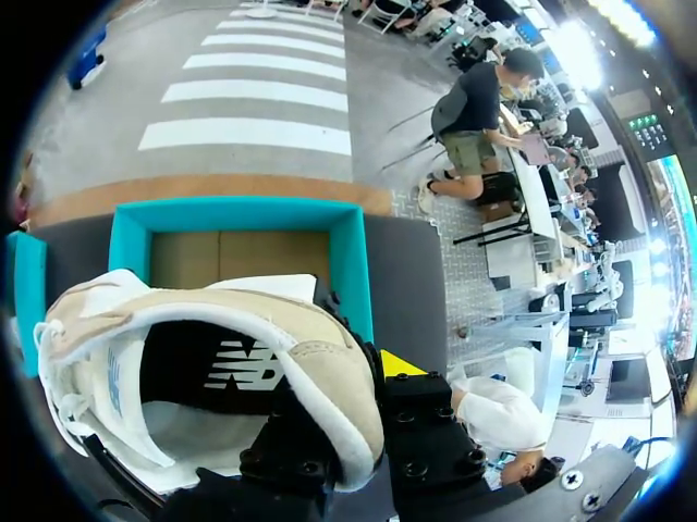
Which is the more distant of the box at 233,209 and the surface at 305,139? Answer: surface at 305,139
